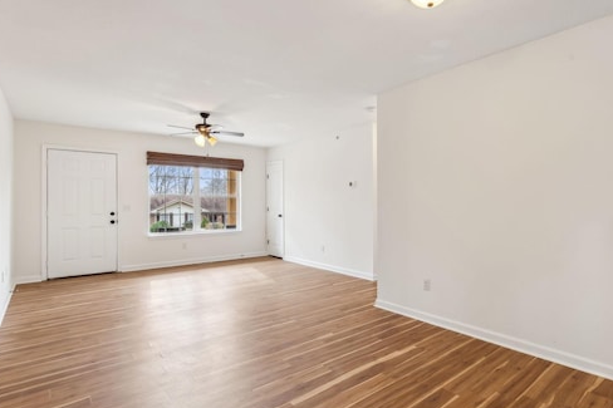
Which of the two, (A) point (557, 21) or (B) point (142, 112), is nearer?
(A) point (557, 21)

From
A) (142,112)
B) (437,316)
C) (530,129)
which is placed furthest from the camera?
(142,112)

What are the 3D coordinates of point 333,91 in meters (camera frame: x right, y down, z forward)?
(0.34, -1.33, 4.10)

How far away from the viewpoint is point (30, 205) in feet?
19.9

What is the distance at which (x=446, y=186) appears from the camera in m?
3.40

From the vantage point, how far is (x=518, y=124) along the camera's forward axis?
283cm

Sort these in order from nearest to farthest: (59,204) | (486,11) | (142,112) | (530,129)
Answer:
(486,11)
(530,129)
(142,112)
(59,204)

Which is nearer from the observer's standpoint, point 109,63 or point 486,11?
point 486,11

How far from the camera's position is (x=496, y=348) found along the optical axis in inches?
113

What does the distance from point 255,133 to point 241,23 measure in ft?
13.4

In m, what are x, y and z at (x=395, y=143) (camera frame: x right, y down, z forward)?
(1.04, -0.69, 3.93)

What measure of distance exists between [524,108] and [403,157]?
1319 millimetres

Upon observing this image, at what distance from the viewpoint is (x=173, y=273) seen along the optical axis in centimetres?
652

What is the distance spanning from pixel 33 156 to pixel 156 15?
4831 mm

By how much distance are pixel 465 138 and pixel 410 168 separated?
0.70 m

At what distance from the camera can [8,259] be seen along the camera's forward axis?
198 inches

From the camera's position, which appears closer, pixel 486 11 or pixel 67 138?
pixel 486 11

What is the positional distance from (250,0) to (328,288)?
386cm

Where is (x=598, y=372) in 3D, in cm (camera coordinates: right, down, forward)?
(215, 124, 233)

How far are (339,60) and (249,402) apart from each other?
9.39 ft

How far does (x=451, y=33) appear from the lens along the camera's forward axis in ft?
8.66

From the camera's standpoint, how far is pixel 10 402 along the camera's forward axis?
2451 mm

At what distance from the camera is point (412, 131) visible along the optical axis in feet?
12.3
